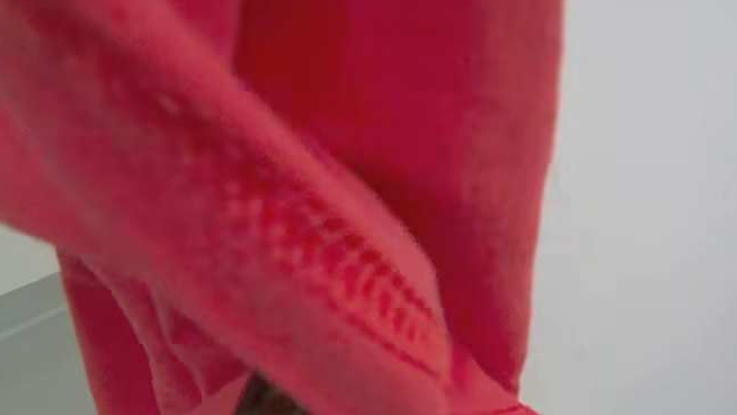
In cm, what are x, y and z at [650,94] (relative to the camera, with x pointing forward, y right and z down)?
(48.7, 23.1, -9.2)

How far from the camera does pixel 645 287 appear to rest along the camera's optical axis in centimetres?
53.5

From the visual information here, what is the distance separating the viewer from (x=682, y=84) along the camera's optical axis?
46.8 cm

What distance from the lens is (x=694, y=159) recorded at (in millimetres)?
476

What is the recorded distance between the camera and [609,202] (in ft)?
1.759

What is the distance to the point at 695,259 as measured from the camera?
49.7cm

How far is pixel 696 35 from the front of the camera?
17.84 inches

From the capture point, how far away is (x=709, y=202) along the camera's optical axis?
0.478 meters

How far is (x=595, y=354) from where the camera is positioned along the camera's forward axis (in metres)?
0.594

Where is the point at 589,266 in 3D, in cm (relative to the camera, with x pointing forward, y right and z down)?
(56.9, 22.1, 6.1)

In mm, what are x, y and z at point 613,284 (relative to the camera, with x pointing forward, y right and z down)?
(558, 241, 78)

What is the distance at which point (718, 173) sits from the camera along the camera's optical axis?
1.532ft
